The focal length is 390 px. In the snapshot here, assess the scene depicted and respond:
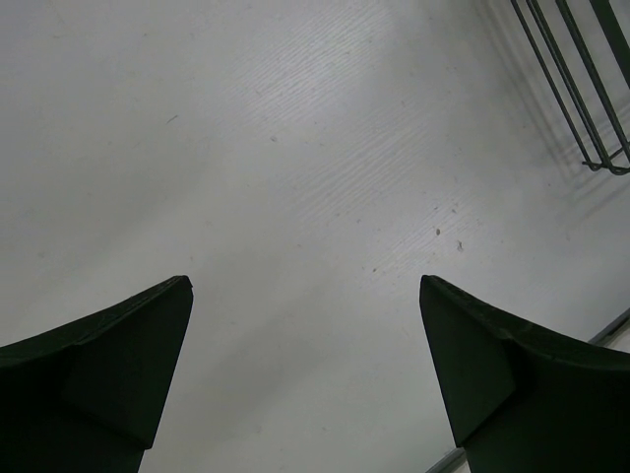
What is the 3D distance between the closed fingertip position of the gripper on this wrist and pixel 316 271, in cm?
19.6

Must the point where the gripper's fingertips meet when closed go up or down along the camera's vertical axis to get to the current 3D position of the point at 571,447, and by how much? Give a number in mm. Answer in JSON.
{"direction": "down", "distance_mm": 18}

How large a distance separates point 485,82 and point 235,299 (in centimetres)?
29.6

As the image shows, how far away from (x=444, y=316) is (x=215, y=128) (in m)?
0.26

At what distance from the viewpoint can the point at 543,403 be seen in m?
0.07

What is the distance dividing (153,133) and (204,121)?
41 millimetres

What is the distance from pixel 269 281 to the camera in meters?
0.34

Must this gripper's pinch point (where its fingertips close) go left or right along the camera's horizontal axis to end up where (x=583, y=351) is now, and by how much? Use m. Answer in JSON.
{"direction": "right", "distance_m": 0.057}

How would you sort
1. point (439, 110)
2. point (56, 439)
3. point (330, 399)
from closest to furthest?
point (56, 439) → point (439, 110) → point (330, 399)

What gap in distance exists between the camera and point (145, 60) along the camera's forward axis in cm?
29.5

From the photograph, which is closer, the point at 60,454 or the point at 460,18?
the point at 60,454

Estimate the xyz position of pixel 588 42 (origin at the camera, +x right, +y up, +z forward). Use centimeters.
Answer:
(25.3, 18.6, 35.7)

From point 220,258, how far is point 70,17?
0.21 meters

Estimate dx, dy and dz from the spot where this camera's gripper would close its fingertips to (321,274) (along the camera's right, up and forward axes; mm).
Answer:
(9, -13, 197)

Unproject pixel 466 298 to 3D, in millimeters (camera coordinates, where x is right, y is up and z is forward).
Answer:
(44, -17, 114)

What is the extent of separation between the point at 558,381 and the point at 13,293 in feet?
1.22

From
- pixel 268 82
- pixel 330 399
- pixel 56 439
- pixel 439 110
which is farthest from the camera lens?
pixel 330 399

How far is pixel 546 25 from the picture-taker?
1.059 feet

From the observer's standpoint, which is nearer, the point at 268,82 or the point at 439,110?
the point at 268,82

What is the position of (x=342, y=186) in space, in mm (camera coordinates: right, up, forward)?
(21, 48, 335)

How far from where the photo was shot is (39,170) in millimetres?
294

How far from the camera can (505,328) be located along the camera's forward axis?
89 millimetres

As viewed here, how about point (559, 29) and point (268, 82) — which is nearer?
point (268, 82)

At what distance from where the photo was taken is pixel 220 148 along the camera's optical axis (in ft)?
1.03

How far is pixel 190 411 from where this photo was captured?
34.4cm

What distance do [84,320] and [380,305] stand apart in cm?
29.1

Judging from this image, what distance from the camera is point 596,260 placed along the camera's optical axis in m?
0.40
